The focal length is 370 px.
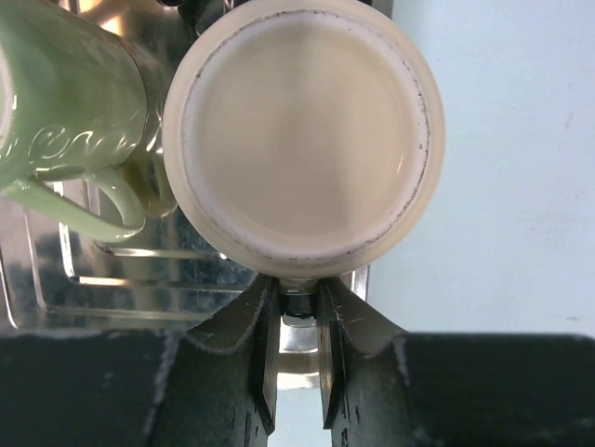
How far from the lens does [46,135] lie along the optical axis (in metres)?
0.139

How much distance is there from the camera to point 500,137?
20.6 cm

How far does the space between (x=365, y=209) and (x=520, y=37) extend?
0.542ft

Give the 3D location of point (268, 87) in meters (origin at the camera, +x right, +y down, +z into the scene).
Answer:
(-0.009, -0.038, 0.098)

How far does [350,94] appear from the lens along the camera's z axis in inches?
3.87

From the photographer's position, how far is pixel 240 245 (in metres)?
0.105

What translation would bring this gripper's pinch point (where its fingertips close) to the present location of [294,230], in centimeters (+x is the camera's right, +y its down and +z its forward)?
(-0.1, -1.6, -4.5)

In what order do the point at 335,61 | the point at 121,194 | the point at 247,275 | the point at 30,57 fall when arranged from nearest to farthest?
1. the point at 335,61
2. the point at 30,57
3. the point at 121,194
4. the point at 247,275

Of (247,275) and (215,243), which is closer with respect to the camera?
(215,243)

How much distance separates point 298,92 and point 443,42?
13.9 cm

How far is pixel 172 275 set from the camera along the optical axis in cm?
23.3

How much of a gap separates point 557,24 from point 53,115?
24.6cm

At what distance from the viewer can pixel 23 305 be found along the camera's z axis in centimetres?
24.1

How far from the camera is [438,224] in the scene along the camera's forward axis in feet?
0.723

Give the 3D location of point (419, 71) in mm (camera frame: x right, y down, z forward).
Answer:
(31, -41, 96)

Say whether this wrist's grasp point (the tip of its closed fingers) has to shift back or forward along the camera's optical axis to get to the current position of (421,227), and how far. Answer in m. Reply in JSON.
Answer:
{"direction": "forward", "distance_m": 0.072}

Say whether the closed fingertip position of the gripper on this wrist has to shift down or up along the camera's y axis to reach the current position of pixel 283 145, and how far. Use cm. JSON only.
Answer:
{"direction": "up", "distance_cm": 3.9}

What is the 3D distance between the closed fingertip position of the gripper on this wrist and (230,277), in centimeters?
9.5

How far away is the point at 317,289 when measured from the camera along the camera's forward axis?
0.396 ft

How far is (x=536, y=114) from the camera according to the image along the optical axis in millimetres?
203

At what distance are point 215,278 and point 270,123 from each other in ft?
0.505

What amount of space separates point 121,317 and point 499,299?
0.815ft

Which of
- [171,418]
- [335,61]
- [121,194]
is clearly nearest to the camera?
[171,418]

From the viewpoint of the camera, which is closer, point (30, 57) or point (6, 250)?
point (30, 57)

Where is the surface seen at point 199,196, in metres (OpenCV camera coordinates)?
(-0.029, -0.009, 0.103)

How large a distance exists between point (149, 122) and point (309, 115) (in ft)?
0.482

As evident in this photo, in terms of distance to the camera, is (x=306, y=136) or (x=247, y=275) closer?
(x=306, y=136)
